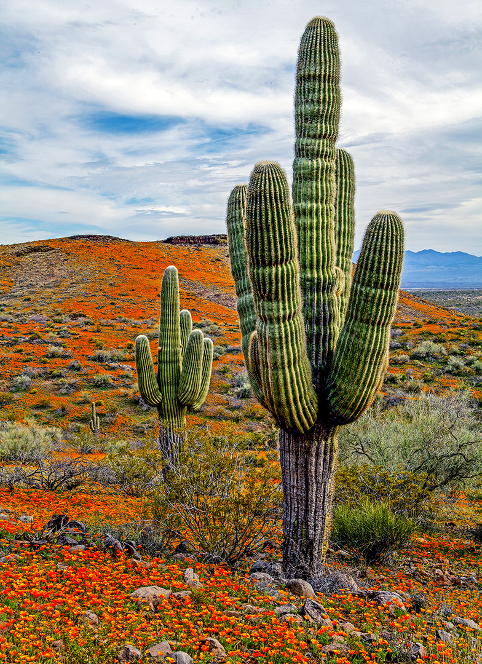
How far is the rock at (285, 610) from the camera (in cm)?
428.9
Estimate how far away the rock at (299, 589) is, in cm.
495.7
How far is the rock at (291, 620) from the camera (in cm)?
405.5
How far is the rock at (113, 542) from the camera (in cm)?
567.6
